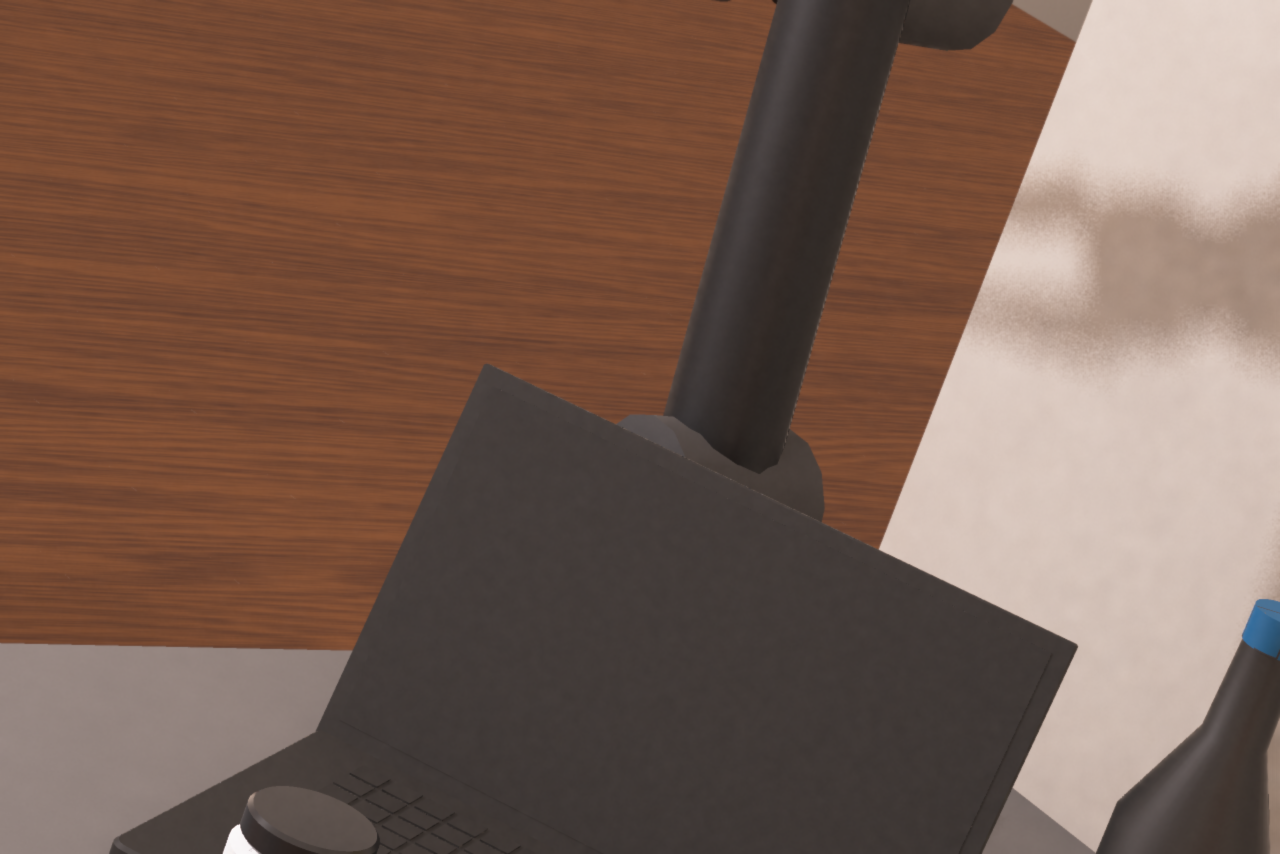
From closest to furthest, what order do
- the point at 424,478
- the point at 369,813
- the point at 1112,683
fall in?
the point at 369,813 → the point at 1112,683 → the point at 424,478

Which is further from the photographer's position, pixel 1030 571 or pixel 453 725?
pixel 1030 571

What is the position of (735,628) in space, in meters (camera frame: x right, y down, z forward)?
(0.047, 0.100, 2.222)

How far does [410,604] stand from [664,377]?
302.9cm

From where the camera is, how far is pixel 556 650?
7.368ft

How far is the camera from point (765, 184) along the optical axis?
7.377 feet

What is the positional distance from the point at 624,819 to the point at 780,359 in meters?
0.246

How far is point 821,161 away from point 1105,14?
1.194 feet

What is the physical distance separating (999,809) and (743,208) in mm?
330

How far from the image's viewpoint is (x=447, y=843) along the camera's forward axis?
2197 millimetres

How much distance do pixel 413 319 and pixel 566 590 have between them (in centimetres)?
293.7

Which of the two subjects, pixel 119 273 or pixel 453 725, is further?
pixel 119 273

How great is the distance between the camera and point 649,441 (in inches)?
88.29

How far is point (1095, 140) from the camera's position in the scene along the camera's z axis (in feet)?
8.354

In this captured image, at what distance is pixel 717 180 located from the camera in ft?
20.402

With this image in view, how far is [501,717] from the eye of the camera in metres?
2.251

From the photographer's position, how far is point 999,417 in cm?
259.2

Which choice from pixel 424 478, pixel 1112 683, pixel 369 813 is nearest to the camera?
pixel 369 813

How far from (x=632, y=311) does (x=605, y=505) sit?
128.20 inches

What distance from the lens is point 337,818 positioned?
196.1 cm

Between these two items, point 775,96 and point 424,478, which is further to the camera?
point 424,478

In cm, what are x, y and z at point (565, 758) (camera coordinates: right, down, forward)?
(-3.7, 16.6, 224.0)

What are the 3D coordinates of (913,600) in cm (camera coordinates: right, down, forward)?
(13.4, 8.5, 219.9)
